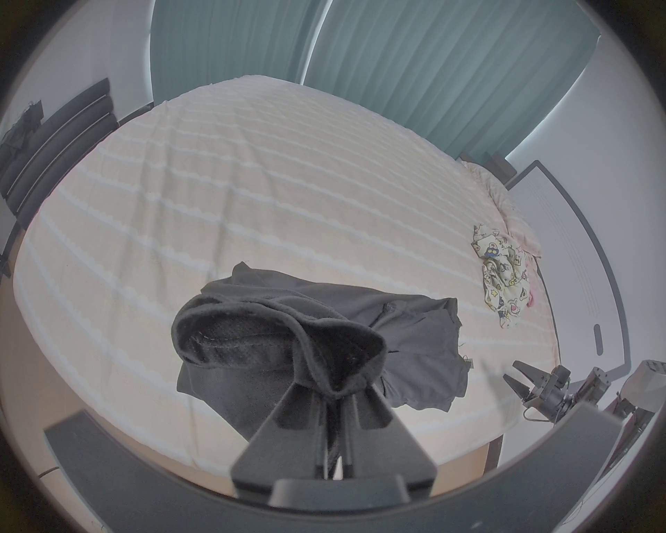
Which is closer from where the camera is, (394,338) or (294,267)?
(394,338)

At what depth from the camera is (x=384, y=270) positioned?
0.308 m

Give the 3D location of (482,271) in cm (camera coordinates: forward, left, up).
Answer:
(43.7, -44.4, -1.5)

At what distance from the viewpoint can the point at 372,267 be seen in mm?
301

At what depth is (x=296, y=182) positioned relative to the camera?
0.335 m

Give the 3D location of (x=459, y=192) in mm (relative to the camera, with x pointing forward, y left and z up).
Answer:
(658, -559, 329)

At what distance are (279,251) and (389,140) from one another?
28.70 inches

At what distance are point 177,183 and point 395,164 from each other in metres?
0.604

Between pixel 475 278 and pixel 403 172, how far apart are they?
1.282 feet

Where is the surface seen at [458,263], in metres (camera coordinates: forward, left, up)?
(0.403, -0.322, 0.009)

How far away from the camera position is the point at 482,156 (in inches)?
47.67

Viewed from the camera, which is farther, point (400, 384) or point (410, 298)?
point (410, 298)

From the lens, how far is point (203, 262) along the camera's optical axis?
211 millimetres

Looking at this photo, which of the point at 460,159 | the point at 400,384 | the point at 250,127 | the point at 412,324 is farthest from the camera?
the point at 460,159

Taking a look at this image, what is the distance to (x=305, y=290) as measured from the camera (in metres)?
0.221

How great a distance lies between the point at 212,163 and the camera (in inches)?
11.41

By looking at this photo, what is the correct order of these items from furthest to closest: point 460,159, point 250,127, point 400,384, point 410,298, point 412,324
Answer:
point 460,159 > point 250,127 > point 410,298 > point 412,324 > point 400,384

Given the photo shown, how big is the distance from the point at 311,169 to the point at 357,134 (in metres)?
0.361

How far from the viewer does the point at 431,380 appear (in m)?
0.215

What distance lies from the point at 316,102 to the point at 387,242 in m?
0.792

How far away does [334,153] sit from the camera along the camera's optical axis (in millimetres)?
438

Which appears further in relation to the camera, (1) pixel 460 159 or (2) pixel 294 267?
(1) pixel 460 159

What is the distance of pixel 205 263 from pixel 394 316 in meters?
0.271
